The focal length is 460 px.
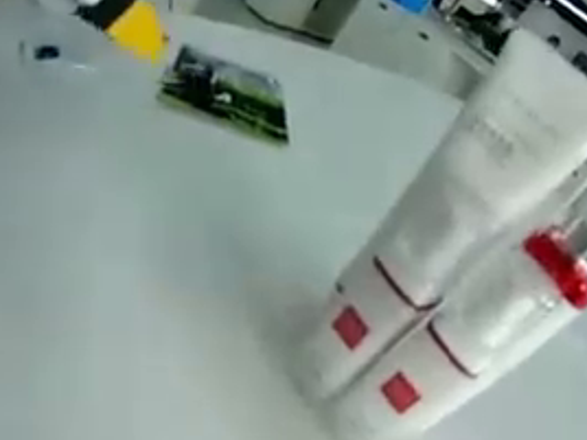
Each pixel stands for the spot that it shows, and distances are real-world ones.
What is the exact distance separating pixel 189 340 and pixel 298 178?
197 mm

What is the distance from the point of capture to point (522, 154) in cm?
16.6

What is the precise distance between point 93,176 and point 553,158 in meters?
0.244

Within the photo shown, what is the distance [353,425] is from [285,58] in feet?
1.737

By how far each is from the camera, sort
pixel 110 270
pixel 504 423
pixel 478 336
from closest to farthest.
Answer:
1. pixel 478 336
2. pixel 110 270
3. pixel 504 423

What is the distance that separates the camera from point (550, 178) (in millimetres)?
161

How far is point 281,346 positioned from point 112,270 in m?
0.096

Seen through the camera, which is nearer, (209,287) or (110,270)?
(110,270)

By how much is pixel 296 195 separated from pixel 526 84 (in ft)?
0.699

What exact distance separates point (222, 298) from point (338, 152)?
253 mm

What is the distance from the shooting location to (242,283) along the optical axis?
0.255 metres

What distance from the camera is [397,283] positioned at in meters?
0.171

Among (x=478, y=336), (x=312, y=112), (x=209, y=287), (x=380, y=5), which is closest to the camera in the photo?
(x=478, y=336)

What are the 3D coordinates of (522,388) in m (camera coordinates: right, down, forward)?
(0.185, 0.130, 0.317)

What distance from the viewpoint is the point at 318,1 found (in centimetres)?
353.7

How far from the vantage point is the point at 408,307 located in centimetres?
16.8

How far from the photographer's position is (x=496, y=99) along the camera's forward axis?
0.172m

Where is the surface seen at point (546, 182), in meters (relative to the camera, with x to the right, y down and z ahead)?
(0.099, -0.018, 0.162)

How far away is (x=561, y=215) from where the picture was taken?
6.75 inches

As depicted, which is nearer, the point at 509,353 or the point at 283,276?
the point at 509,353

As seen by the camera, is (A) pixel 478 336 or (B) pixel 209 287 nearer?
(A) pixel 478 336

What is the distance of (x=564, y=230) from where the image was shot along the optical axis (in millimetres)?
164

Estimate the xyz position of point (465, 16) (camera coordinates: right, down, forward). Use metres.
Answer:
(1.755, -2.182, 4.241)
